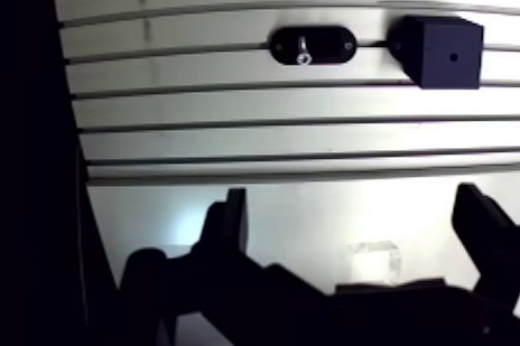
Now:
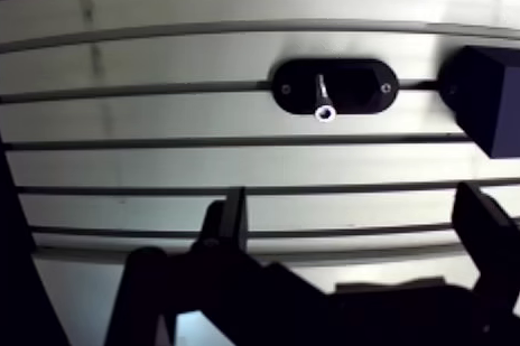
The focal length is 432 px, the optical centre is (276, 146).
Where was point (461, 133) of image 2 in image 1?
[408, 79]
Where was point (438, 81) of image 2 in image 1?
[387, 40]
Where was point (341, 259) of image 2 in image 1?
[324, 176]
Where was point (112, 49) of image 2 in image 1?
[159, 22]
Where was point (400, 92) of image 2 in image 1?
[359, 49]
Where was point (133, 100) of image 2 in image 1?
[173, 58]
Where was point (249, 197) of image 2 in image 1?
[255, 128]
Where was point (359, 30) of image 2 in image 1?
[328, 7]
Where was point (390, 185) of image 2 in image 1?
[358, 119]
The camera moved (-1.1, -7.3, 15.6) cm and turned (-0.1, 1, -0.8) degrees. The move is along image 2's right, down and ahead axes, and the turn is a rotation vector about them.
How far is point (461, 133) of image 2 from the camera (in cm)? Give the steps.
In image 1: (408, 79)
Lens distortion: too large to triangulate
Estimated depth ≈ 37.8 cm
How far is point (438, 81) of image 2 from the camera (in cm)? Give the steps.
In image 1: (387, 40)
Lens distortion: too large to triangulate
Estimated depth ≈ 35.2 cm
